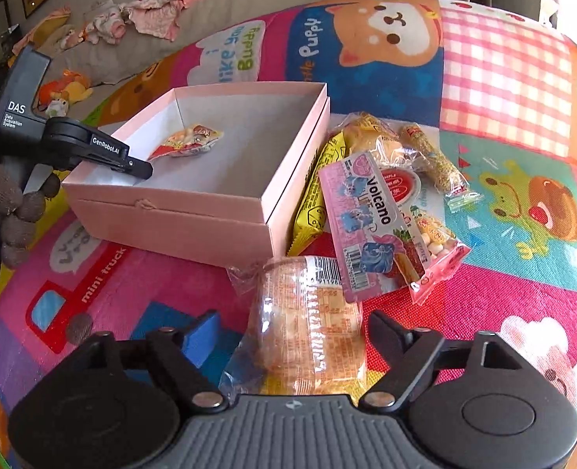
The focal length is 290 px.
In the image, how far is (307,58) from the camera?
32.6 cm

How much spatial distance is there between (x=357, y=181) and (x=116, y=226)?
0.190m

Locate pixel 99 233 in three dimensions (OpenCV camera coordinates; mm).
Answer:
(-172, -2, 227)

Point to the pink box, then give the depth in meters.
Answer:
(196, 215), 0.174 meters

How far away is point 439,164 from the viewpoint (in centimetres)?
24.2

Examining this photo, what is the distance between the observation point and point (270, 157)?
29.7 centimetres

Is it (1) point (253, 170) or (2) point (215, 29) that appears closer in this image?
(1) point (253, 170)

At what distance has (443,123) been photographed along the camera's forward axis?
29.5cm

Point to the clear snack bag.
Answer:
(305, 325)

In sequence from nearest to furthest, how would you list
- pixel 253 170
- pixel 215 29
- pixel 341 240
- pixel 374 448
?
1. pixel 374 448
2. pixel 341 240
3. pixel 253 170
4. pixel 215 29

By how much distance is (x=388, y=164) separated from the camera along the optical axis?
242mm

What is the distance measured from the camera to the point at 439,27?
0.851ft

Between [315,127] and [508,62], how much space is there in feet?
0.915

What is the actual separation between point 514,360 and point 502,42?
386mm

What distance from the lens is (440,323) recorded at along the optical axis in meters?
0.165

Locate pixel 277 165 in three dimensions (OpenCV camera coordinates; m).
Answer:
(-0.011, -0.069, 0.287)

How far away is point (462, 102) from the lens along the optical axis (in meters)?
0.277

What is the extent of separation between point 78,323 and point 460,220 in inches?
12.80

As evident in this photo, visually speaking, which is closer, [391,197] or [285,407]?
[285,407]
